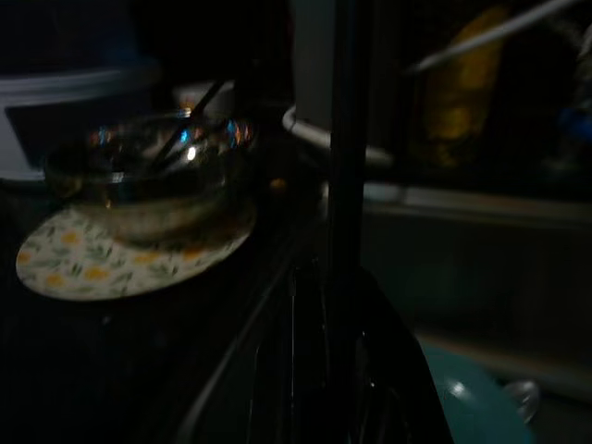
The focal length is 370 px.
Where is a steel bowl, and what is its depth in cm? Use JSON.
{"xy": [132, 199], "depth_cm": 24.9}
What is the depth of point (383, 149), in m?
0.405
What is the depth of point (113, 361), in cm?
20.4
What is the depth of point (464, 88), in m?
0.386
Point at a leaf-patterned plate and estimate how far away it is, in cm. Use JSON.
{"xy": [70, 261], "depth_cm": 28.0}
